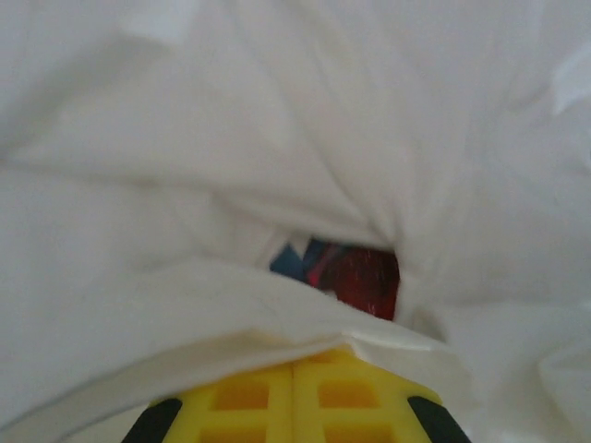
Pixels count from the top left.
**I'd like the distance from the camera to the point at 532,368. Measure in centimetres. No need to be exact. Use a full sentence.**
The distance between the lens and the point at 532,368 is 15 cm.

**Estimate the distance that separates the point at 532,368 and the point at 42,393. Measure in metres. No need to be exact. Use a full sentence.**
The distance of the point at 532,368 from the point at 42,393 is about 0.17 m.

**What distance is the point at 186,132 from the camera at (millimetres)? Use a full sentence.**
Along the camera's viewing axis, the point at 186,132 is 127 mm out.

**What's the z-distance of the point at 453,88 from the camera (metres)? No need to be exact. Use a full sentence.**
Seen from the camera, the point at 453,88 lies at a depth of 0.16 m.

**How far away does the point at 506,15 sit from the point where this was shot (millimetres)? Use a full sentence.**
From the lens, the point at 506,15 is about 175 mm away.

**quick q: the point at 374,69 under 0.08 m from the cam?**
No.

